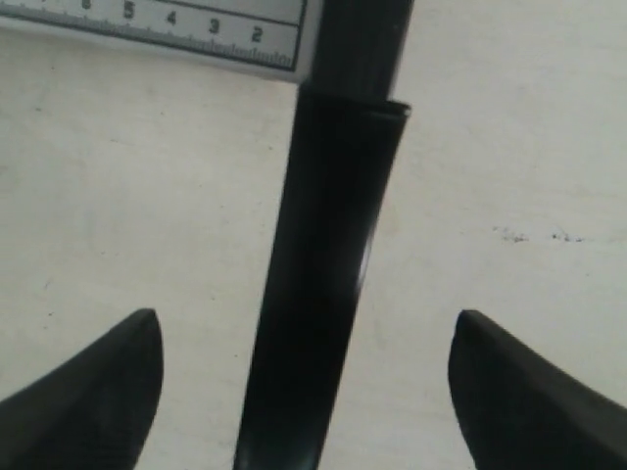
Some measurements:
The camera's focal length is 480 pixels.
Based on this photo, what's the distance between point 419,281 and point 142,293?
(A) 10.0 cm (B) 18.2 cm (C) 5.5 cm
A
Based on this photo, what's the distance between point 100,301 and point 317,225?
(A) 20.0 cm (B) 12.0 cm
B
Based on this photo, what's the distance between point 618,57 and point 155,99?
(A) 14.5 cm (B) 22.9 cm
A
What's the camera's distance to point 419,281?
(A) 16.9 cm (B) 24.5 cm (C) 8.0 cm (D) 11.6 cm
A
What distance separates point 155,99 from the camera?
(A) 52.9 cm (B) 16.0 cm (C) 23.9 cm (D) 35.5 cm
B
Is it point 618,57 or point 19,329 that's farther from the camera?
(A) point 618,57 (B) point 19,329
B
